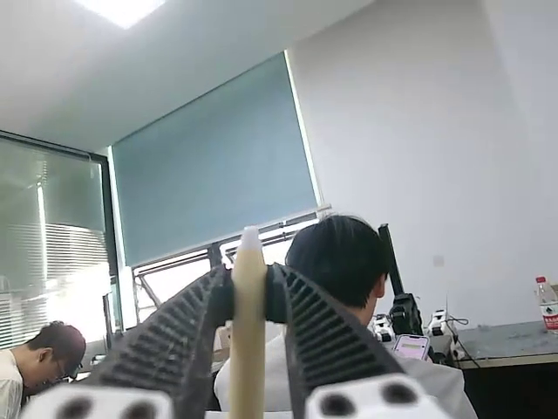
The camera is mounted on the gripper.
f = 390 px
Prompt: Range to the spot at [138, 90] (meters)?
Response: 2.6 metres, roughly.

Prompt: Looking at this photo, what's the depth of the spot at [91, 110] (meters)?
Response: It's roughly 2.8 metres from the lens.

Prompt: How far is the spot at [328, 92] from the spot at [91, 110] (meters)?
Response: ~1.7 metres

Prompt: Report the depth value at the spot at [417, 216]. In meters, please.
Response: The spot at [417, 216] sits about 1.9 metres away.

Prompt: Estimate the distance that separates the spot at [484, 128] and the spot at [417, 216]. In meters, please.
Response: I get 0.5 metres.

